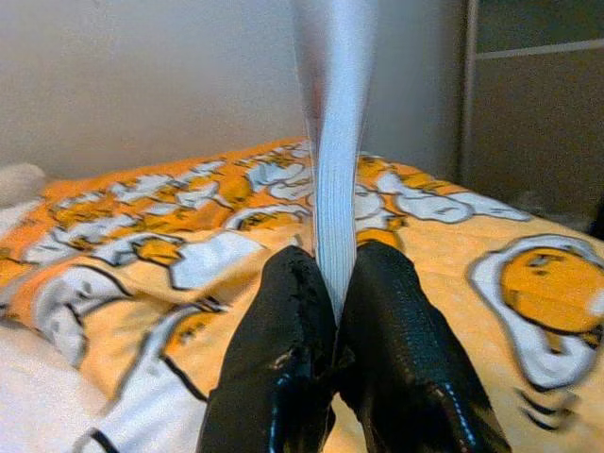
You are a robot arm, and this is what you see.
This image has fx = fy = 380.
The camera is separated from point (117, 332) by 404 mm.
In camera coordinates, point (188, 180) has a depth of 1050 mm.
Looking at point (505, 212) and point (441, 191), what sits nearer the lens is point (505, 212).
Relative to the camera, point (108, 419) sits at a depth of 315 mm.
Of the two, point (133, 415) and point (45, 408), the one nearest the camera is point (133, 415).
